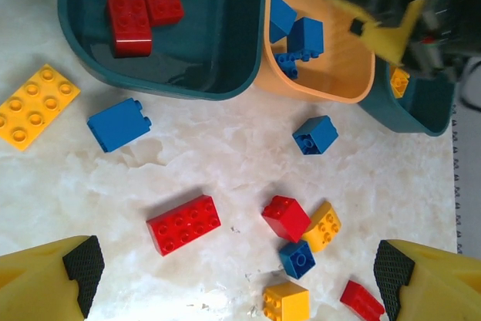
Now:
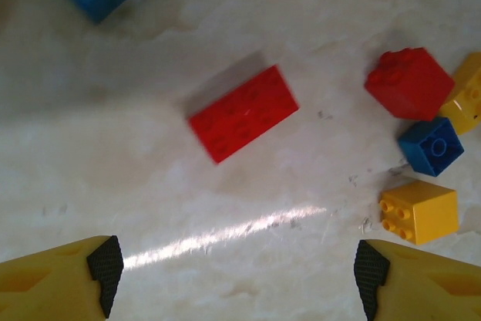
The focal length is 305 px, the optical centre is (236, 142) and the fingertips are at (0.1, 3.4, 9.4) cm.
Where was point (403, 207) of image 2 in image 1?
[276, 299]
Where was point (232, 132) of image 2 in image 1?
[177, 235]
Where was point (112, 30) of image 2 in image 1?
[114, 158]
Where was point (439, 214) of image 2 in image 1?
[297, 306]
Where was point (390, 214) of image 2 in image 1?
[269, 303]
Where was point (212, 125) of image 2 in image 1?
[164, 228]
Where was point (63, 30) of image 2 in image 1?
[83, 153]
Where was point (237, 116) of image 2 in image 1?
[182, 225]
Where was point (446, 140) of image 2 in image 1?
[306, 256]
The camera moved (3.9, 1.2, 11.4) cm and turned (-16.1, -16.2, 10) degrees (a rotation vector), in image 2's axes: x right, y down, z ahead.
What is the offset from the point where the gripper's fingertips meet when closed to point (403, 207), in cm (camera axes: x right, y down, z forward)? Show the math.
Match in image 1: (276, 299)
Lens distortion: small
With the camera's turn undone = (276, 299) rotated by (16.1, 16.2, -10) degrees = (381, 194)
Disparity in x = 381 - 403 = -22 px
Pixels from centre = 381 - 236 = 145 px
Depth = (focal length * move right - pixels from centre * move ahead) / disparity = (305 * 3.9 - 145 * 11.4) / (-22) = (1189.5 - 1653) / (-22) = -463.5 / (-22) = 21.1 cm
Right of the camera ≈ 11.7 cm
Down from the camera ≈ 4.6 cm
From the fingertips = (right, down, depth) - fingertips = (11.7, 4.6, 21.1) - (0.1, 3.4, 9.4) = (11.6, 1.2, 11.7) cm
Between the fingers? no
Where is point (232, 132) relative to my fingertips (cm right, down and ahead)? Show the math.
Match in image 1: (177, 235)
Lens distortion: small
With the camera's turn undone = (177, 235) rotated by (16.1, 16.2, -10) degrees = (274, 147)
Disparity in x = 274 - 232 = 42 px
Pixels from centre = 274 - 236 = 38 px
Depth = (focal length * move right - pixels from centre * move ahead) / disparity = (305 * 3.9 - 38 * 11.4) / 42 = (1189.5 - 433.2) / 42 = 756.3 / 42 = 18.0 cm
Right of the camera = (x - centre x) * depth / focal length = (232 - 236) * 18.0 / 305 = -0.2 cm
Down from the camera = (y - centre y) * depth / focal length = (132 - 142) * 18.0 / 305 = -0.6 cm
From the fingertips = (right, down, depth) - fingertips = (-0.2, -0.6, 18.0) - (0.1, 3.4, 9.4) = (-0.3, -4.0, 8.6) cm
Between the fingers? no
